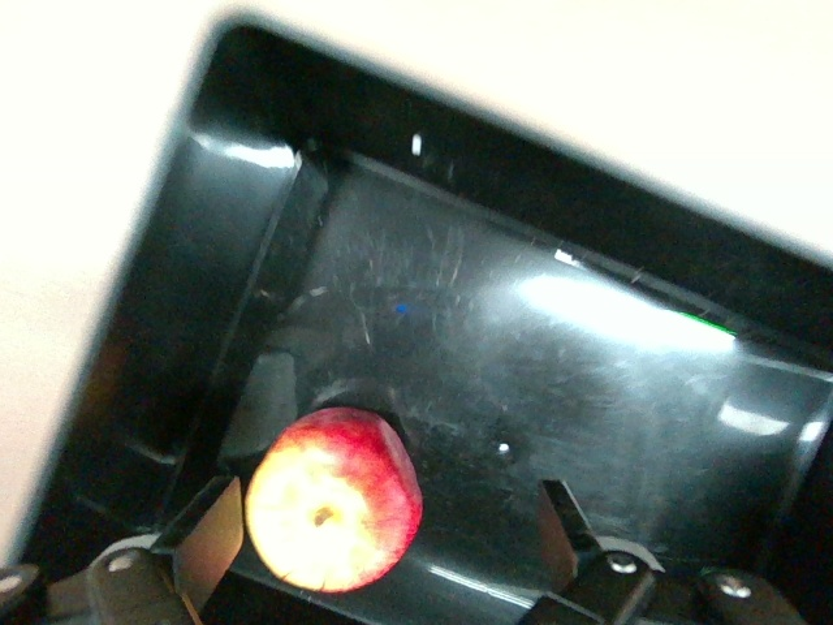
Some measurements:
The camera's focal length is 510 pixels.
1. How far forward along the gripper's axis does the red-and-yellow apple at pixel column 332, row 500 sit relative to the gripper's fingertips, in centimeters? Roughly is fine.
2cm
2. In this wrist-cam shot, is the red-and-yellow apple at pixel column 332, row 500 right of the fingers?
no
